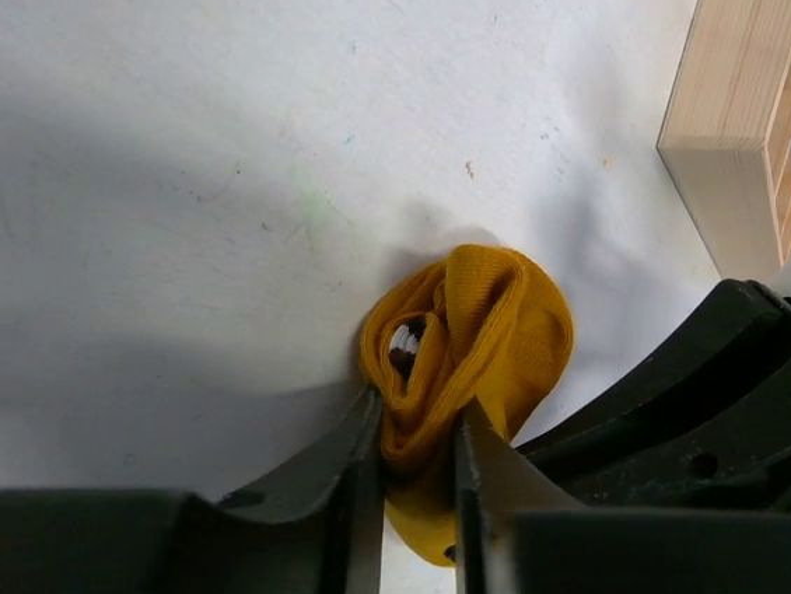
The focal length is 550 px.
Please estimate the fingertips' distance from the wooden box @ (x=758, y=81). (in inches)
10.1
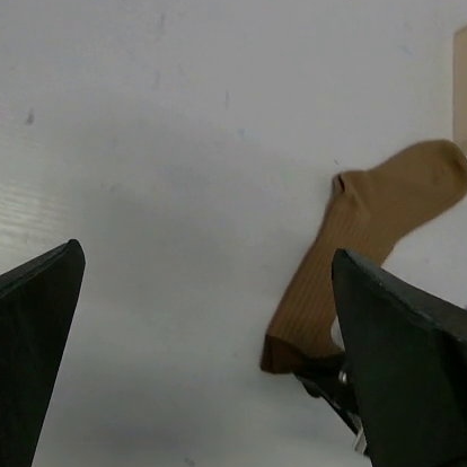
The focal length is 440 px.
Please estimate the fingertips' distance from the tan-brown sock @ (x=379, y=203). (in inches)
13.3
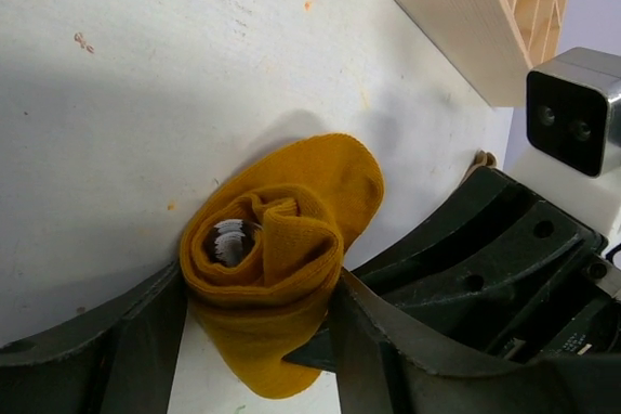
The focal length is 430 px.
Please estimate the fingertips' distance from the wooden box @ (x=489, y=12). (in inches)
8.3
